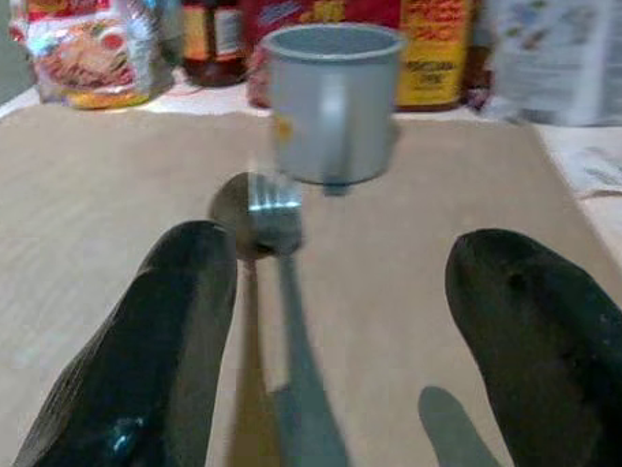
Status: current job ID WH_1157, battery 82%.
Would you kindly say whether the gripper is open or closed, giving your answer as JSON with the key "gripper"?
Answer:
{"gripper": "open"}
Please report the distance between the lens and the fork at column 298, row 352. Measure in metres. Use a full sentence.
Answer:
Looking through the camera, the fork at column 298, row 352 is about 0.212 m away.
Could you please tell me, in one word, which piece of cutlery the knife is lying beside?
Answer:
Fork (it's lying beside a spoon; there is no knife).
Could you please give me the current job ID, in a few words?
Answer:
Job ID WH_1157.
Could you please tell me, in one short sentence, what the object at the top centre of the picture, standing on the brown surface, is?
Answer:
It is a grey mug with a handle.
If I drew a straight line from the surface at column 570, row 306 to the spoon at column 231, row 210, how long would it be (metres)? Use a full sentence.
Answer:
distance from the surface at column 570, row 306 to the spoon at column 231, row 210 is roughly 0.239 m
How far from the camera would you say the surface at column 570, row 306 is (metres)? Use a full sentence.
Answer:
In this image, the depth of the surface at column 570, row 306 is roughly 0.071 m.
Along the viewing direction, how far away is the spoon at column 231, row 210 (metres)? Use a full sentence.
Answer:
The camera is separated from the spoon at column 231, row 210 by 0.297 m.
